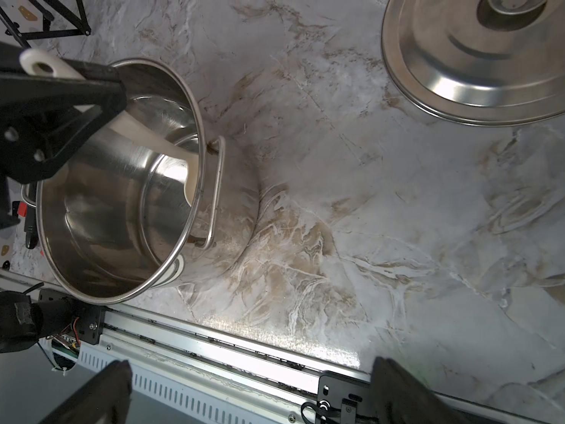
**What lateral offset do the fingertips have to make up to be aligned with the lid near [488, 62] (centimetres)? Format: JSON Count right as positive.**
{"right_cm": 26.3}

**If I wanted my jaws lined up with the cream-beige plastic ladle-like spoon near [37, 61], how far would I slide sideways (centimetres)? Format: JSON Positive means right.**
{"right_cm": -11.8}

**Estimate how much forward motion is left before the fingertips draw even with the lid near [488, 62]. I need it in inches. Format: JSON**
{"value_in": 10.8}

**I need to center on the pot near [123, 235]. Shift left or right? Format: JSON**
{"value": "left"}

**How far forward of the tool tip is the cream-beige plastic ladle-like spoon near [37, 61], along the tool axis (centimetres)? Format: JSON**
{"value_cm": 9.6}

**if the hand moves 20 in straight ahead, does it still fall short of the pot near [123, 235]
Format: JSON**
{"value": false}

